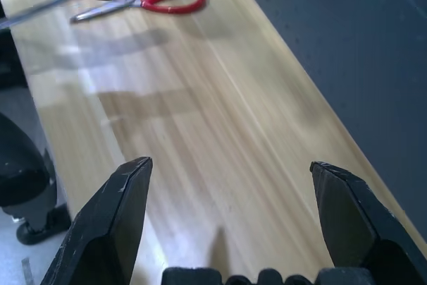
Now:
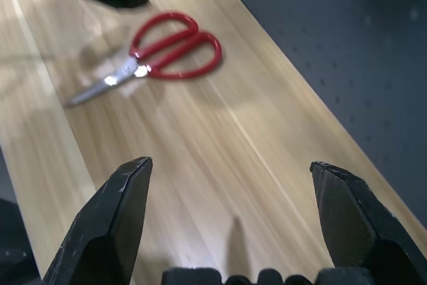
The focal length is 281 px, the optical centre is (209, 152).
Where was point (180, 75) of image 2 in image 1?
[169, 9]
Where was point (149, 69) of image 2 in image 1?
[143, 2]
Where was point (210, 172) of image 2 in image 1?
[187, 82]
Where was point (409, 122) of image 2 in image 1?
[346, 50]
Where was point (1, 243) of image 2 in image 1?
[2, 152]
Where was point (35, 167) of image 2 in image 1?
[44, 63]
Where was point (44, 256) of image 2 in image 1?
[49, 123]
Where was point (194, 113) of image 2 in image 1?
[178, 39]
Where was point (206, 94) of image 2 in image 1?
[190, 26]
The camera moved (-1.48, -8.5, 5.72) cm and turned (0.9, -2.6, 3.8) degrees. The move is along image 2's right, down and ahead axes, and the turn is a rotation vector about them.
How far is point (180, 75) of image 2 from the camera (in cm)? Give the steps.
In image 1: (169, 9)
Lens distortion: small
Corrected for the turn = (169, 9) rotated by (-0.9, 2.6, -3.8) degrees = (173, 18)
Parallax in y = 18 - 75 = -57 px
Pixels from centre = 18 - 152 = -134 px
Depth = (focal length * move down - pixels from centre * move ahead) / parallax = (281 * (-8.5) - (-134) * 5.72) / (-57) = (-2388.5 - (-766.48)) / (-57) = -1622.02 / (-57) = 28.5 cm
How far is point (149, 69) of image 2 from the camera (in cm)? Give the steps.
In image 1: (143, 2)
Lens distortion: small
Corrected for the turn = (143, 2) rotated by (-0.9, 2.6, -3.8) degrees = (147, 13)
Parallax in y = 13 - 69 = -56 px
Pixels from centre = 13 - 152 = -139 px
Depth = (focal length * move down - pixels from centre * move ahead) / parallax = (281 * (-8.5) - (-139) * 5.72) / (-56) = (-2388.5 - (-795.08)) / (-56) = -1593.42 / (-56) = 28.5 cm
